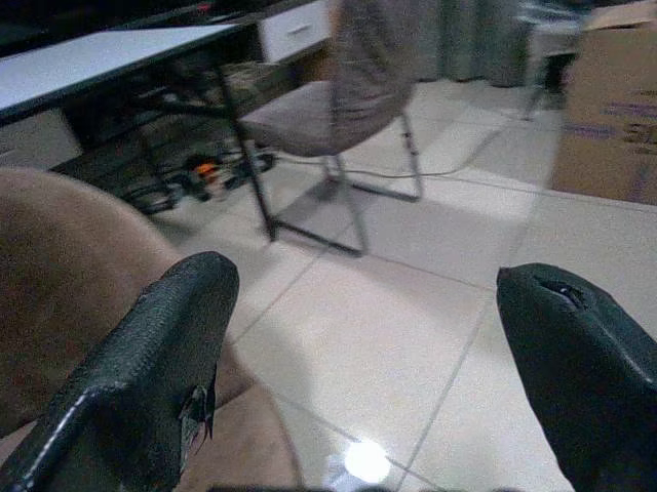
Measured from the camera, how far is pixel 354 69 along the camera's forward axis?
3.165 feet

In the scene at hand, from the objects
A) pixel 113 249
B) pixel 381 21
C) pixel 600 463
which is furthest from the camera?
pixel 381 21

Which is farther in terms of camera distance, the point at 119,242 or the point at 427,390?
the point at 427,390

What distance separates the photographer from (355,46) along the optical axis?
0.922 m

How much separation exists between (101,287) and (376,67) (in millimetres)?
792

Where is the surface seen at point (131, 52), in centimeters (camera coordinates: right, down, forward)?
(-43.9, -43.0, 92.6)

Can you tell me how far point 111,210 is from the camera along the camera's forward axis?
0.518m

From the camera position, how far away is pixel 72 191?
0.528m

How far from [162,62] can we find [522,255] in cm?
105.2

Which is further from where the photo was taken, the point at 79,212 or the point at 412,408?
the point at 412,408

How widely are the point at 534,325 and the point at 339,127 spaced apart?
3.341ft

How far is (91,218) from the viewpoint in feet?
1.635

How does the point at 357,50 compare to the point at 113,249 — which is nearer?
the point at 113,249

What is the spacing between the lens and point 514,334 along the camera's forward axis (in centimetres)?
9.4

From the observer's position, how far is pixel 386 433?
2.861 feet

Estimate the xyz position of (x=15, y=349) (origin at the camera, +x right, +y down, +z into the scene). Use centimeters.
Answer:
(-38.8, 12.6, 51.9)

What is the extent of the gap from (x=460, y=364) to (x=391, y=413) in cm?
19.9

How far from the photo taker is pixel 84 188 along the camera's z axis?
548 millimetres

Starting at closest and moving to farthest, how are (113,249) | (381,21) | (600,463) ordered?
(600,463)
(113,249)
(381,21)

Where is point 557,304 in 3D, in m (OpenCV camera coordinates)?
(0.042, 0.011, 0.078)

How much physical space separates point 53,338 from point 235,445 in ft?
0.835

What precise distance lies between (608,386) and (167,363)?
0.069 m

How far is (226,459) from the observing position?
1.647 ft
